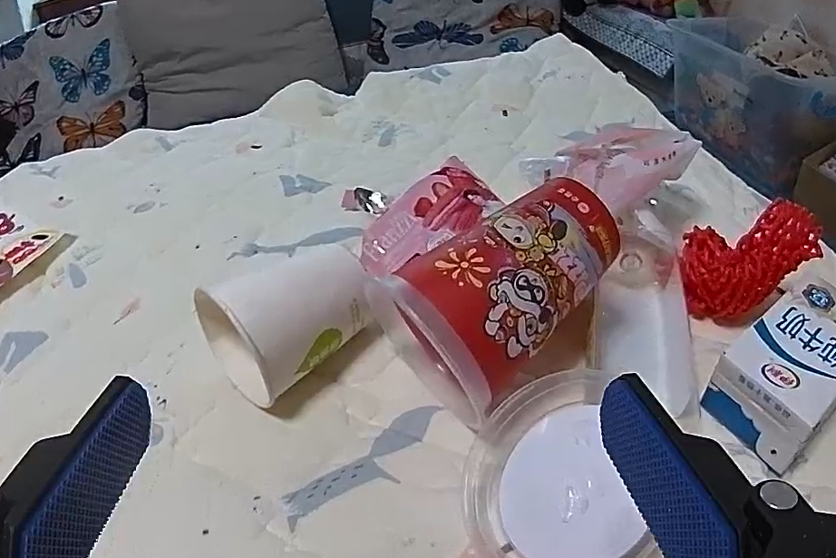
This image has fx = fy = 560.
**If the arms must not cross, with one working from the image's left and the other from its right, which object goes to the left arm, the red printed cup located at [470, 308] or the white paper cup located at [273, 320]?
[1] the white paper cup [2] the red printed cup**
[1] the white paper cup

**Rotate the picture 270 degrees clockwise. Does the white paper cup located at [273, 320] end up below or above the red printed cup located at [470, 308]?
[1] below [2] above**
[1] below

